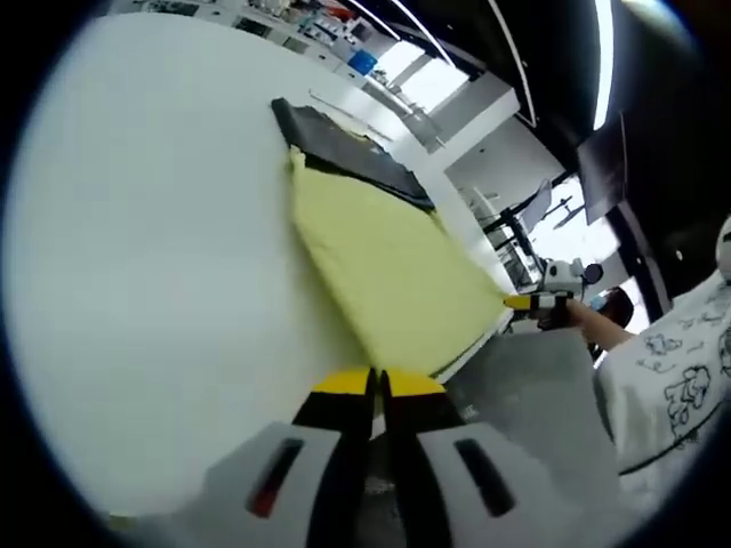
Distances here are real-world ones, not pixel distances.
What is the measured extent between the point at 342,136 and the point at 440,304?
0.308 metres

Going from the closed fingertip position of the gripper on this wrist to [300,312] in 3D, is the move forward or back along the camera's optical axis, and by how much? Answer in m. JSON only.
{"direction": "forward", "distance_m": 0.030}

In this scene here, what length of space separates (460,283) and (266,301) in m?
0.275

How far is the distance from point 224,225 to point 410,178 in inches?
16.21

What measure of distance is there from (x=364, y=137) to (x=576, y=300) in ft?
1.797

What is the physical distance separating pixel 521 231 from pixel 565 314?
60.0cm

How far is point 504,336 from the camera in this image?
1.278 feet

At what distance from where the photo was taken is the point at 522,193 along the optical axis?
423.5 cm

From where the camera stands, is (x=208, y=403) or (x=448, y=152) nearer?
(x=208, y=403)

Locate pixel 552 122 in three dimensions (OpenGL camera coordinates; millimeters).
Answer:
(3394, 2795, -3039)

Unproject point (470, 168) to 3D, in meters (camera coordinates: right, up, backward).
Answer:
(2.159, 2.284, -4.890)

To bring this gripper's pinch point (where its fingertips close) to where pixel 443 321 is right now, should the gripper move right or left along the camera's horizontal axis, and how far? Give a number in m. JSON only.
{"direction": "right", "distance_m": 0.075}

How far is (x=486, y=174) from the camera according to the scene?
4.678 metres

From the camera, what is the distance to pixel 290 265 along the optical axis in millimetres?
169

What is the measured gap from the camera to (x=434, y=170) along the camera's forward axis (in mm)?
859

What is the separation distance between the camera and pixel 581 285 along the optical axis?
0.348 m

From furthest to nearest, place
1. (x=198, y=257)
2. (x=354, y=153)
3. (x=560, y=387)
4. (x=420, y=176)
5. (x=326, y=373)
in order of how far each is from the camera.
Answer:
1. (x=420, y=176)
2. (x=354, y=153)
3. (x=560, y=387)
4. (x=326, y=373)
5. (x=198, y=257)

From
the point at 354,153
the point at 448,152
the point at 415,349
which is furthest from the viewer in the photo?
the point at 448,152

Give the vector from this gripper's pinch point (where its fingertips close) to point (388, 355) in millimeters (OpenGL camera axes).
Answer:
(12, -15, -47)

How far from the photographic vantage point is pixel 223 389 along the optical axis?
0.093 m

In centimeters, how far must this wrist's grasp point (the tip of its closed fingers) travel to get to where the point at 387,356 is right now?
5.0

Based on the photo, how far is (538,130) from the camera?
12.531 ft

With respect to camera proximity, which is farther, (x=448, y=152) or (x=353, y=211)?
(x=448, y=152)

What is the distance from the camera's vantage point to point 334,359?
0.152 meters

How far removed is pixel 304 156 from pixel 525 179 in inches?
213.09

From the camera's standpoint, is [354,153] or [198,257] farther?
[354,153]

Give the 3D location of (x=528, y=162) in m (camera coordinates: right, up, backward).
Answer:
(3.309, 2.286, -4.093)
